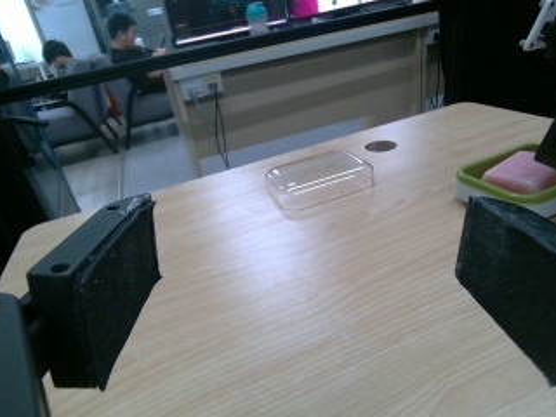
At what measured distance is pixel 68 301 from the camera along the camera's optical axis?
0.07 meters

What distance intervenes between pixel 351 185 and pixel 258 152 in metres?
1.15

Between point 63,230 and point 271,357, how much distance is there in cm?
40.1

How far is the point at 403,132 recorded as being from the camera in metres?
0.64

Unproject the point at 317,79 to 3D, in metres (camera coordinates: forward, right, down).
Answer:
(1.538, 0.158, -0.527)

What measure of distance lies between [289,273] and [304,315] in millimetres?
59

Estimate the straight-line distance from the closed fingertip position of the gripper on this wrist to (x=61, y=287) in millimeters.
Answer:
66

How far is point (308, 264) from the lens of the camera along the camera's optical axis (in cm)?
37.3

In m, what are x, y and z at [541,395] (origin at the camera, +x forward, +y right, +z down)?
(0.227, 0.157, 0.112)

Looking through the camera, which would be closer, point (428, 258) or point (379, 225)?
point (428, 258)

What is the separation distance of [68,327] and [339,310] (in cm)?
27.1

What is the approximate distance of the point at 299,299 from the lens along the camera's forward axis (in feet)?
1.09

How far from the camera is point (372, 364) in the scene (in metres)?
0.27

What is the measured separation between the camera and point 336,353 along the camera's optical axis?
27.8 cm

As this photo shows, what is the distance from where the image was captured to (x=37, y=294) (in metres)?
0.07

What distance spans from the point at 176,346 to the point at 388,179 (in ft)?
1.09

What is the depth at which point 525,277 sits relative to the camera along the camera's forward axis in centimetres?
7.6

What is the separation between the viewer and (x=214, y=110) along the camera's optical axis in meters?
1.50

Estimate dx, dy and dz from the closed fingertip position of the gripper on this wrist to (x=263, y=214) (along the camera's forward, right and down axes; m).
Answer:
(0.365, -0.026, 0.006)

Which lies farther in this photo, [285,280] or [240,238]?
[240,238]

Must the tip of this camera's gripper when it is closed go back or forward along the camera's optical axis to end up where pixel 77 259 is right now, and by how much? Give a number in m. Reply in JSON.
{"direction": "back", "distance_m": 0.042}

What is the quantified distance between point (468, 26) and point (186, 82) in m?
0.96

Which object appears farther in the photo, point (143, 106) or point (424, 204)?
point (143, 106)

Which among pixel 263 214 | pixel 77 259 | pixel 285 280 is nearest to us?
pixel 77 259

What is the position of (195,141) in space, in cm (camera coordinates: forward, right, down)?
(153.8, -33.8, -27.4)

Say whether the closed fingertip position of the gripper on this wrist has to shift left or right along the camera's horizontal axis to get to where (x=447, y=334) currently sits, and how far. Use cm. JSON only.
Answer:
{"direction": "right", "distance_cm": 11.6}

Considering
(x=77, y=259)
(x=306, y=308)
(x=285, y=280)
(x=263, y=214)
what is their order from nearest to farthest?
(x=77, y=259)
(x=306, y=308)
(x=285, y=280)
(x=263, y=214)
